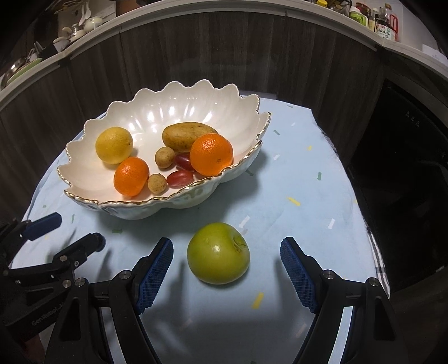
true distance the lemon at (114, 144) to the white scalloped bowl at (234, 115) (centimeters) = 17.5
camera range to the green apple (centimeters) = 11.0
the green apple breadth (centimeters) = 4.6
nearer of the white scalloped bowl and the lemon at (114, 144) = lemon
